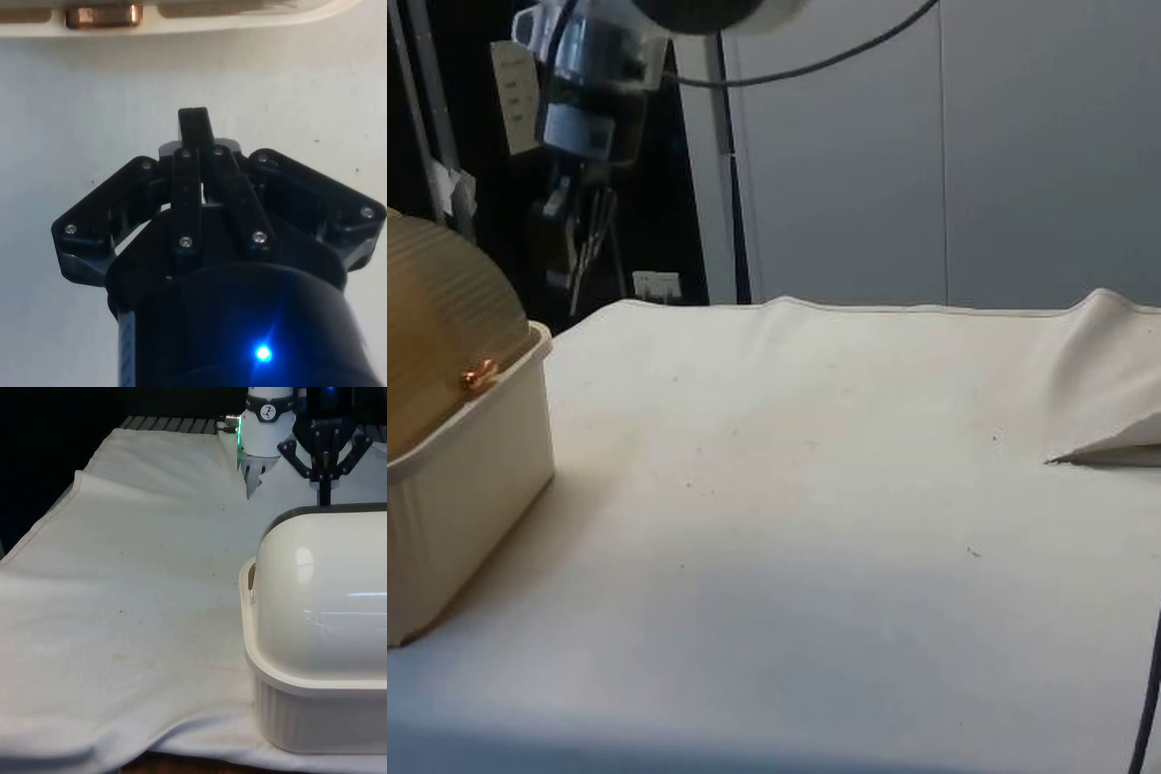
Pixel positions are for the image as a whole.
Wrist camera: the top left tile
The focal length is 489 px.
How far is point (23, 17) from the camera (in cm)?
28.9
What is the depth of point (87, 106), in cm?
44.5
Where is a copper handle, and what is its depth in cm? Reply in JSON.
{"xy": [105, 15], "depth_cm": 27.6}
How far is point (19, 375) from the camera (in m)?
0.570
